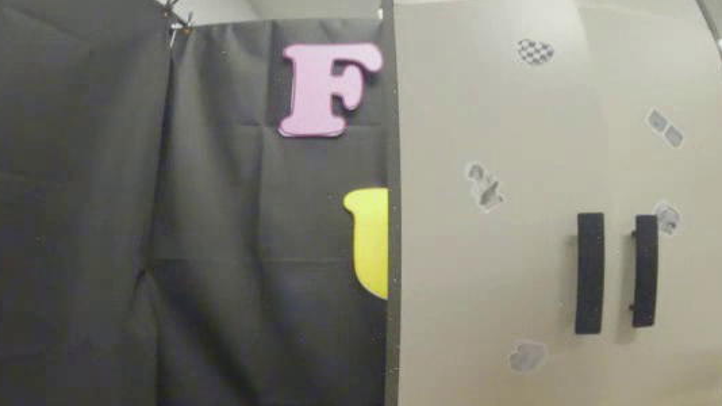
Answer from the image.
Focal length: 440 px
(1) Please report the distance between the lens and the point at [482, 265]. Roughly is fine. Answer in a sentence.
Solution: The point at [482, 265] sits 47 centimeters from the camera.
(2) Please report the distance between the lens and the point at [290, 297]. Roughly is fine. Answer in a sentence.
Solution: The point at [290, 297] sits 99 centimeters from the camera.
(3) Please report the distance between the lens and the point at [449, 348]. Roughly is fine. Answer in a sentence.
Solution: The point at [449, 348] sits 47 centimeters from the camera.
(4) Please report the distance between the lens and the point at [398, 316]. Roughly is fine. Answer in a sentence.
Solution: The point at [398, 316] sits 49 centimeters from the camera.
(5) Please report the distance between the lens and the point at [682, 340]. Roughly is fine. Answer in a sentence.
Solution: The point at [682, 340] sits 41 centimeters from the camera.
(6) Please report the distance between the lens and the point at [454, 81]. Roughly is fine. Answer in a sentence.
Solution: The point at [454, 81] sits 51 centimeters from the camera.
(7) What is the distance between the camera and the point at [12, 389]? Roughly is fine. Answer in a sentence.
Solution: The estimated depth of the point at [12, 389] from the camera is 52 centimeters.
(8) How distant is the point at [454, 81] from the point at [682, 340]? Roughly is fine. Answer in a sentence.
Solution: In the real scene, the point at [682, 340] and the point at [454, 81] are separated by 47 centimeters, point to point.
